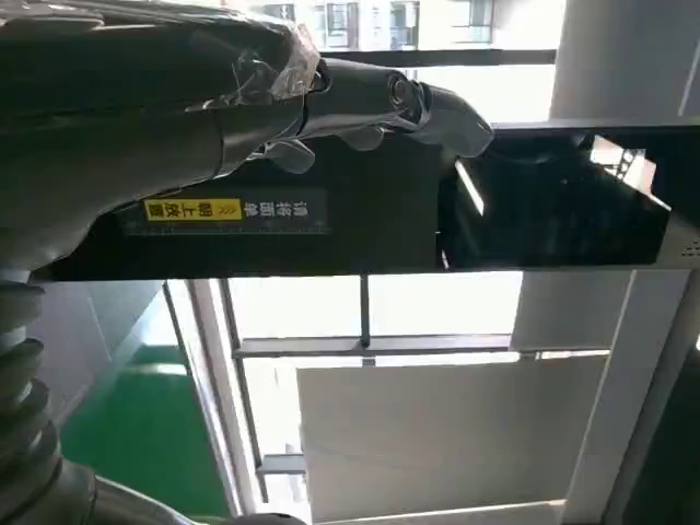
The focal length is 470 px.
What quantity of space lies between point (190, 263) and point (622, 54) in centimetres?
234.9

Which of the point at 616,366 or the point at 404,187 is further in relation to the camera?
the point at 616,366

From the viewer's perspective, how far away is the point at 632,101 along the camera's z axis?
7.186 feet

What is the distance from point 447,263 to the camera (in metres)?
0.477

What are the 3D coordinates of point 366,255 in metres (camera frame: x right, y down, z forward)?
(0.017, -0.007, 0.474)

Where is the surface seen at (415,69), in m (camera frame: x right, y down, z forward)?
(0.369, -1.092, 2.636)

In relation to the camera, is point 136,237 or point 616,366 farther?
point 616,366

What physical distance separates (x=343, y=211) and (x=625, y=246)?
0.963 feet

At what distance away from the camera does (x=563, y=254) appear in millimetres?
476

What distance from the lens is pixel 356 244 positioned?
47.0 centimetres

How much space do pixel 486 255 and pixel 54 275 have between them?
17.93 inches

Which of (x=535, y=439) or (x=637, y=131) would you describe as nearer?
(x=637, y=131)

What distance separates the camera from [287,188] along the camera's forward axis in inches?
17.79

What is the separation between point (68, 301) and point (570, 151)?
566 millimetres

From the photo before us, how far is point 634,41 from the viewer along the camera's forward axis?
206.2cm

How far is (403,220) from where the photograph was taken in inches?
18.08

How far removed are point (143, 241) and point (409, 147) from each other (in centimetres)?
28.1

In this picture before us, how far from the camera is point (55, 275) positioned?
1.658ft

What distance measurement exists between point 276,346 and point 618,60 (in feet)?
8.546

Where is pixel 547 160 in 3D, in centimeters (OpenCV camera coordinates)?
(19.0, -9.9, 44.4)

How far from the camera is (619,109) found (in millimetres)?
2223
